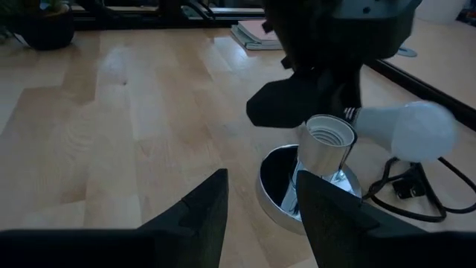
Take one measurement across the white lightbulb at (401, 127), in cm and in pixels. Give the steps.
Physical size ≈ 5.3 cm
Opposite edges: (399, 107), (405, 160)
Apparent size = √((405 - 399)² + (160 - 107)²) = 53 px
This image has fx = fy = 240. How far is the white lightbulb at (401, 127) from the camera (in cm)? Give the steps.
Depth = focal length · physical size / apparent size = 240 · 5.3 / 53 = 24.0 cm
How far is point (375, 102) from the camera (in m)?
0.40
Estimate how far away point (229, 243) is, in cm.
19.3
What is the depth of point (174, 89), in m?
0.36
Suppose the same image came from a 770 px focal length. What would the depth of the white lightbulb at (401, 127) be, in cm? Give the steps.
Depth = focal length · physical size / apparent size = 770 · 5.3 / 53 = 77.0 cm
